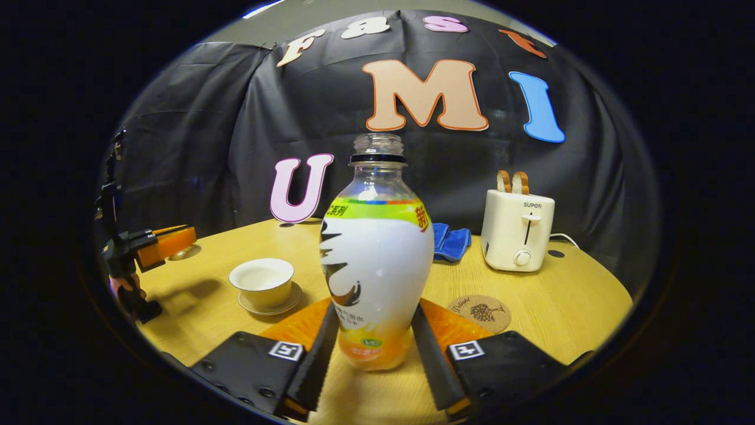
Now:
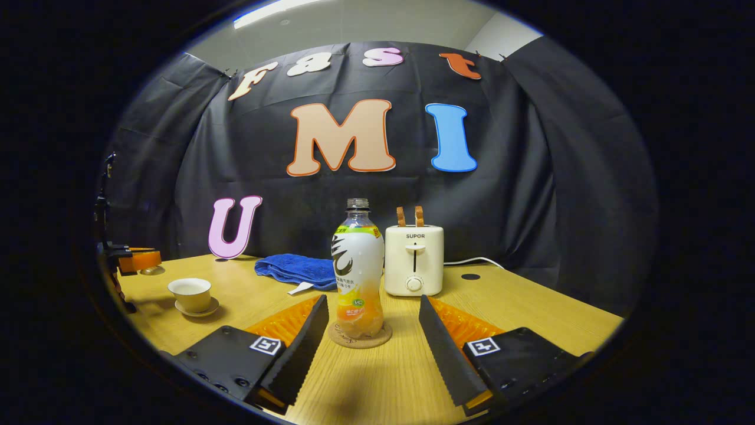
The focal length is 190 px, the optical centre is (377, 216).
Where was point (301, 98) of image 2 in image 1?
[368, 56]
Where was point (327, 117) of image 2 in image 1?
[406, 72]
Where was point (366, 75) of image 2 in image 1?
[436, 38]
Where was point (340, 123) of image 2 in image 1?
[422, 79]
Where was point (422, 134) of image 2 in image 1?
[511, 99]
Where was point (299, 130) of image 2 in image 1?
[376, 84]
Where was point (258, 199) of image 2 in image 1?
[329, 157]
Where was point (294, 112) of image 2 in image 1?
[365, 68]
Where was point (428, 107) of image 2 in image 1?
[511, 74]
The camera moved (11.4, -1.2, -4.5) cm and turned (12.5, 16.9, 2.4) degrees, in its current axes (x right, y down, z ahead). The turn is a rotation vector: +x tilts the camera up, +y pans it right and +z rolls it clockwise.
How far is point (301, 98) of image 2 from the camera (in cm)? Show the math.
Same point in image 1: (368, 56)
Lens distortion: too large to triangulate
Estimated depth ~ 61.3 cm
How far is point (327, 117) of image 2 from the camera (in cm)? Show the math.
Same point in image 1: (406, 72)
Lens distortion: too large to triangulate
Estimated depth ~ 59.6 cm
